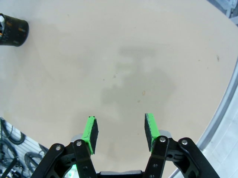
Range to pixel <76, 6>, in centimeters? 27.0cm
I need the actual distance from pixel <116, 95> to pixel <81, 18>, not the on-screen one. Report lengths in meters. 0.205m
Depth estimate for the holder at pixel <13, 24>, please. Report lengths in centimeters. 22.2cm
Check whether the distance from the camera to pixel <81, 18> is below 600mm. yes
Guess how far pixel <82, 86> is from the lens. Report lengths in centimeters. 31.4cm
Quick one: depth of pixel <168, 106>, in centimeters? 31.9cm
